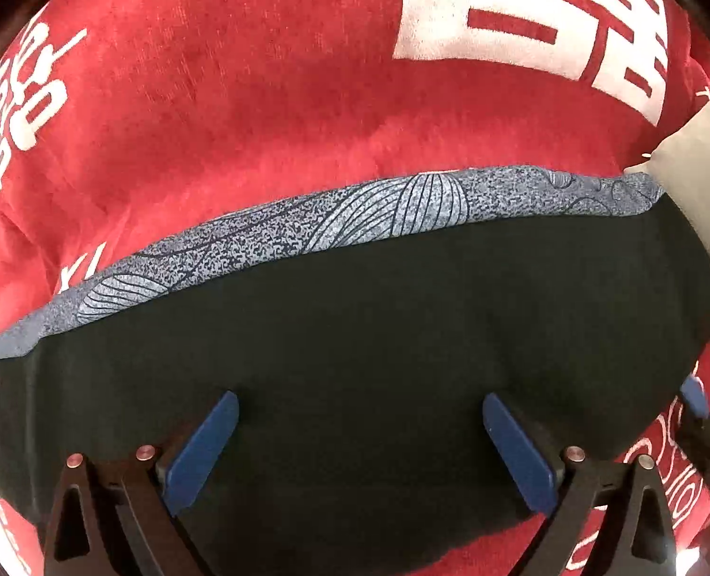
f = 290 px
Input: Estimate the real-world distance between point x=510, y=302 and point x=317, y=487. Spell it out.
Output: Eleven centimetres
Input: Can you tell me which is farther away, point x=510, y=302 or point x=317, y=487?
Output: Point x=510, y=302
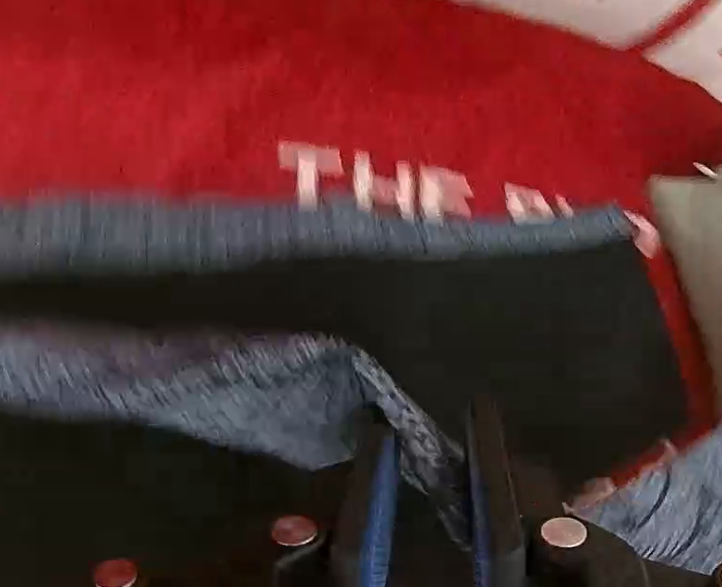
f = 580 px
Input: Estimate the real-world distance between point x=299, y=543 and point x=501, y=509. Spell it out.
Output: Three centimetres
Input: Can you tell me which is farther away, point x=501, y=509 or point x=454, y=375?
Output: Point x=454, y=375
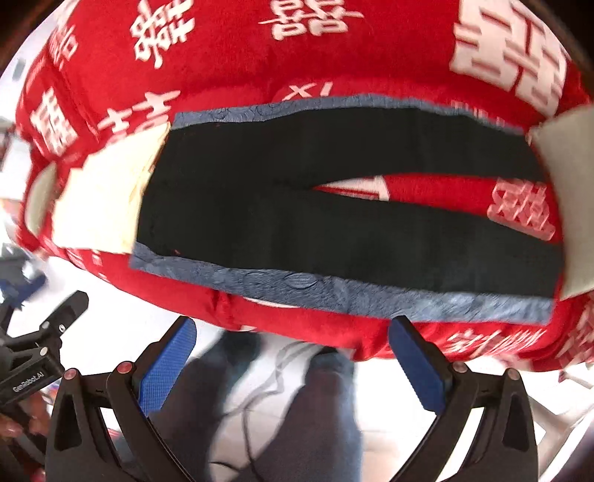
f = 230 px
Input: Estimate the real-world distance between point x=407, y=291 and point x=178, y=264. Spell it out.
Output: Thirty-five centimetres
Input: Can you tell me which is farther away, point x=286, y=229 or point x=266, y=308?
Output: Point x=266, y=308
